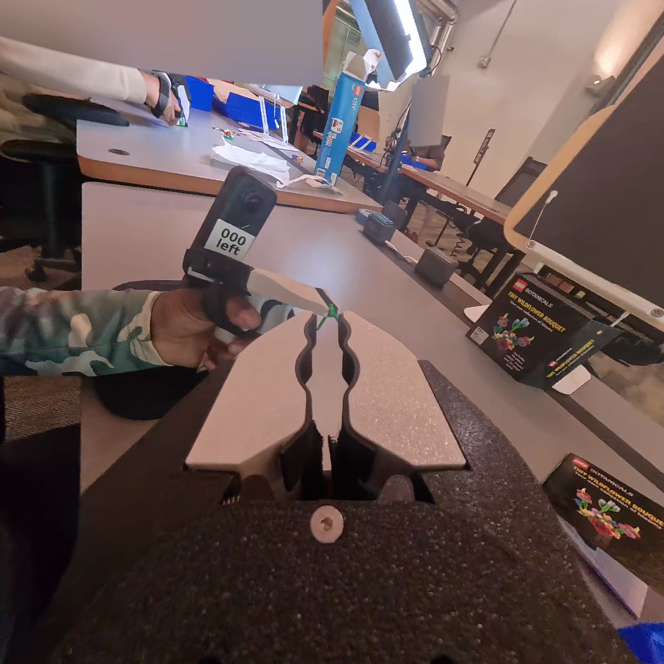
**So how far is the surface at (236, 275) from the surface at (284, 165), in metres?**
approx. 0.83 meters

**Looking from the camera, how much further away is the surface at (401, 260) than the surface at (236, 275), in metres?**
approx. 0.51 meters

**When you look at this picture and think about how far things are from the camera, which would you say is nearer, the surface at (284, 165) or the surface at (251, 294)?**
the surface at (251, 294)

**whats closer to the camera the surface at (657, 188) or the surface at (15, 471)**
the surface at (15, 471)

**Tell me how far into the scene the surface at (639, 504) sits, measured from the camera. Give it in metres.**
approx. 0.29 meters

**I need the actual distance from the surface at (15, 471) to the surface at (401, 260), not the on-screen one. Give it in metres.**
approx. 0.71 meters

